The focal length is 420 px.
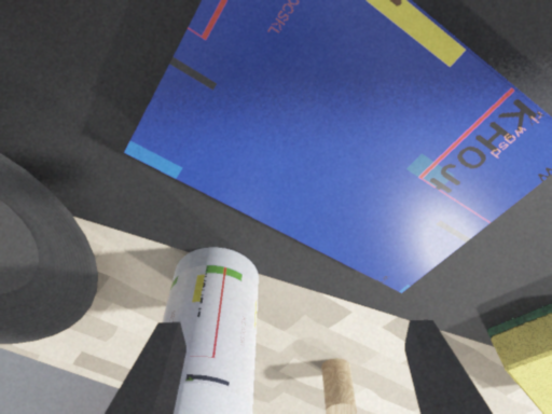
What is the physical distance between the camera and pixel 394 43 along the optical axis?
0.162 metres

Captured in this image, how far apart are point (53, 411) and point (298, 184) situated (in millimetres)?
2345

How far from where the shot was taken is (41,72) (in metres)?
0.190

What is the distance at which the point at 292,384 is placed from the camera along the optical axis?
35.6cm

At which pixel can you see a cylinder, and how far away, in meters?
(337, 387), 0.313 meters

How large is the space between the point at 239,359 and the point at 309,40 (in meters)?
0.149

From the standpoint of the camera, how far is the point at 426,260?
0.767 feet

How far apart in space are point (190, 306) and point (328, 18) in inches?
6.01

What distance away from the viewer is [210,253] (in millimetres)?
252

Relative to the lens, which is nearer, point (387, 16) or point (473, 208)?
point (387, 16)

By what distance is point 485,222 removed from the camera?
8.54 inches

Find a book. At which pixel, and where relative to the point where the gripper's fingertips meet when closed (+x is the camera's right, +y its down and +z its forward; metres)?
[345,128], offset (0.025, -0.074, 0.052)

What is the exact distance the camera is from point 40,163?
22.0 cm

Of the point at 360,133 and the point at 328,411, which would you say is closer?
the point at 360,133

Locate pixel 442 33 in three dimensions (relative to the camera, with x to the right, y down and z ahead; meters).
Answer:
(0.063, -0.066, 0.160)

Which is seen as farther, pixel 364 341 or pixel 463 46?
pixel 364 341

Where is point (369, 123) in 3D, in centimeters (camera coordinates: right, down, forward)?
(4.1, -3.6, 18.3)

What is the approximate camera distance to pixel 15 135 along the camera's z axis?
210 mm

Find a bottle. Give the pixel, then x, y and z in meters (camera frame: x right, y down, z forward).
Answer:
(215,330), at (-0.030, 0.062, 0.210)

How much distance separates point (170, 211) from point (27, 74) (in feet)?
0.313
